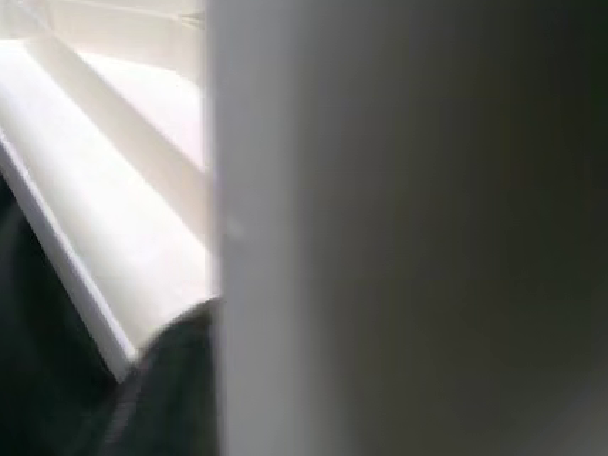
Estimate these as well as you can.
<question>Give me the range from the camera to pixel (x=541, y=311). In m, please.</question>
<answer>0.073</answer>
<question>How far into the scene is pixel (x=593, y=247), counting from the camera, in m?</question>
<answer>0.064</answer>
<question>From the camera, how far is pixel (x=453, y=247), in m?</question>
<answer>0.068</answer>
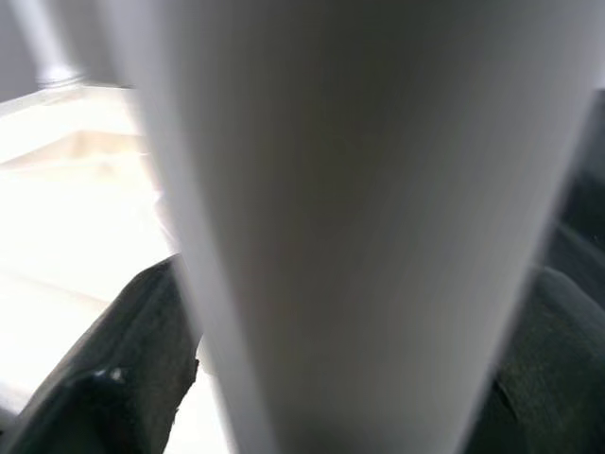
<question>Give me the range from the camera to pixel (x=497, y=390). In m, please.</question>
<answer>0.076</answer>
<question>How far into the scene is pixel (x=542, y=392), counting from the camera, in m?</question>
<answer>0.065</answer>
<question>From the camera, how far is pixel (x=163, y=335), in m?</question>
<answer>0.065</answer>
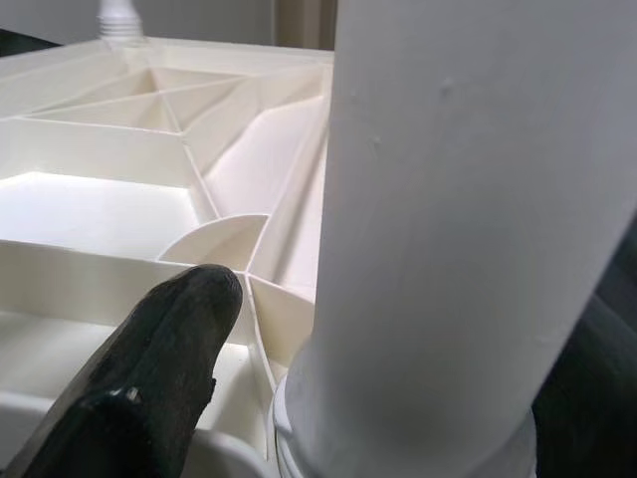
<question>Give me the range from the camera to pixel (x=52, y=313). In m, please.</question>
<answer>0.129</answer>
<question>How far into the scene is pixel (x=518, y=430), counting from the camera, in m?</question>
<answer>0.063</answer>
<question>From the camera, how far is pixel (x=275, y=303), in m?</question>
<answer>0.112</answer>
